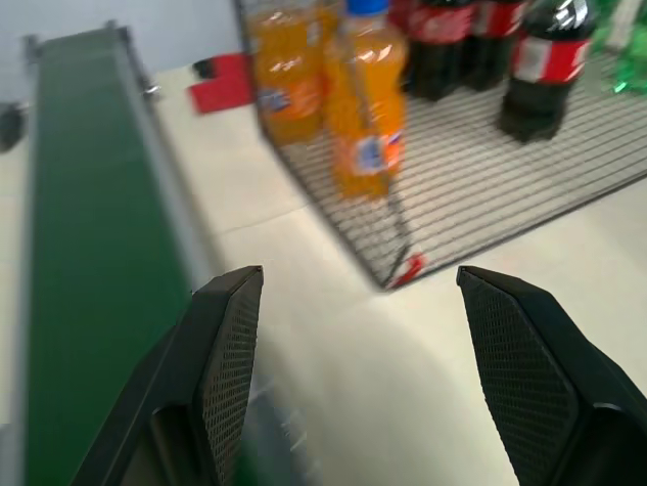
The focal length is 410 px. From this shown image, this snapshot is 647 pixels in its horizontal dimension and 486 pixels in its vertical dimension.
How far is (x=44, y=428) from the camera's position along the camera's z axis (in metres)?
0.147

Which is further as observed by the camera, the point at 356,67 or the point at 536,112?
the point at 536,112

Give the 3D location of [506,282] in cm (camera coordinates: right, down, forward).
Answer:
(3.9, 0.8, 8.5)

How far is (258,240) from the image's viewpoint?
323 millimetres

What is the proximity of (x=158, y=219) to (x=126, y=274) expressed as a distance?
0.138ft

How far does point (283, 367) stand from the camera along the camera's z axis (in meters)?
0.245

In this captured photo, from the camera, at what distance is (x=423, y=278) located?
0.285m

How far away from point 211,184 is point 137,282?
19.5 centimetres

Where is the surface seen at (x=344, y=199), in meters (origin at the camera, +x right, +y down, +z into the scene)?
(0.018, -0.038, 0.348)

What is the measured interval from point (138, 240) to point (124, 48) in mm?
363

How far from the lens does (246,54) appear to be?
357mm

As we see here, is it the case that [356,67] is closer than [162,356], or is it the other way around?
[162,356]

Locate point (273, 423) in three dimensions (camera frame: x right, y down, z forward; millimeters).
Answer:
(-18, 67, 148)

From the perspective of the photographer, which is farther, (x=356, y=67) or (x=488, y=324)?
(x=356, y=67)

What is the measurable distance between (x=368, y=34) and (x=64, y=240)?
0.730 ft

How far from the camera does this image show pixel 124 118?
0.329m

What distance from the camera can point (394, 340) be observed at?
0.254 m

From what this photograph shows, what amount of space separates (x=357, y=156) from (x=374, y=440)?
0.643ft

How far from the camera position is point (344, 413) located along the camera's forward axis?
0.223 m

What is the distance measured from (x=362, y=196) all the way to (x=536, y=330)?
0.279m

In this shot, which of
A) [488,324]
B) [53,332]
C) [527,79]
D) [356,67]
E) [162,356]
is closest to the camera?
[162,356]

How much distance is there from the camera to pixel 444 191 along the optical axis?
352mm

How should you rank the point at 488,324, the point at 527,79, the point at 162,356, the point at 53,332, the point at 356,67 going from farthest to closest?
1. the point at 527,79
2. the point at 356,67
3. the point at 53,332
4. the point at 488,324
5. the point at 162,356
